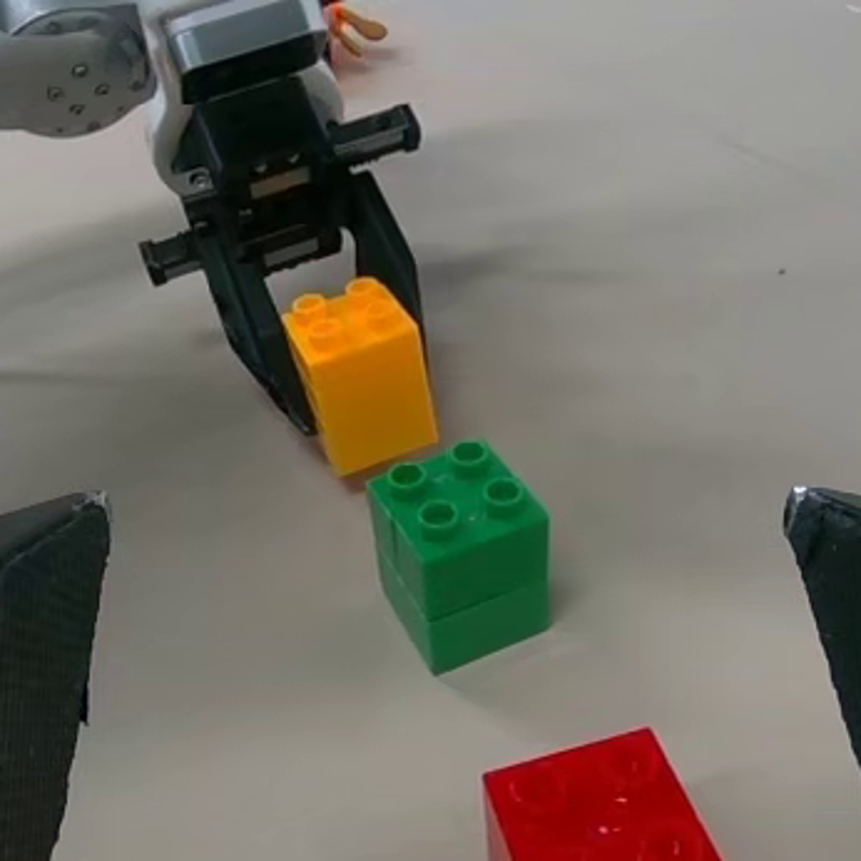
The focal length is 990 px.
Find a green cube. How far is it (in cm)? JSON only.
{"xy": [459, 528], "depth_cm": 20.4}
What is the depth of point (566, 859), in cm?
14.3
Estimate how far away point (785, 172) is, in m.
0.401
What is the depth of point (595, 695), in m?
0.210
